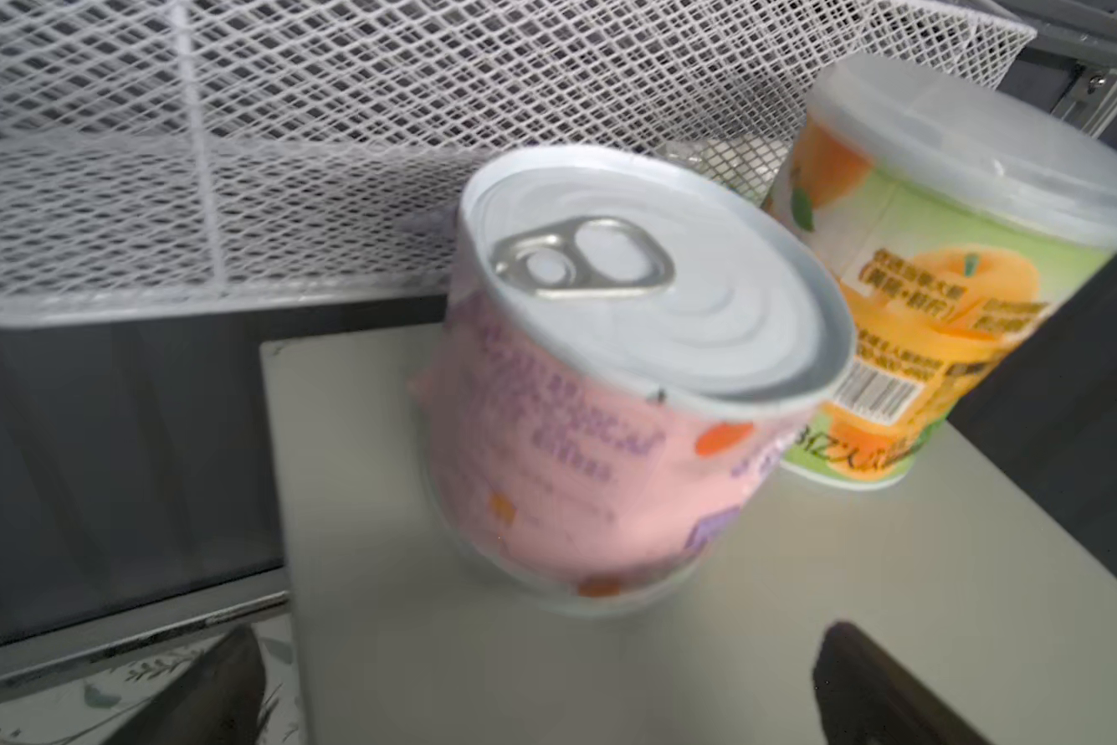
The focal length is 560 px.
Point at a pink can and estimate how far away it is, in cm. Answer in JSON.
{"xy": [648, 346], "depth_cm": 8.6}
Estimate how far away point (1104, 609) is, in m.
0.151
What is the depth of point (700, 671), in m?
0.115
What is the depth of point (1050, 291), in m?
0.122
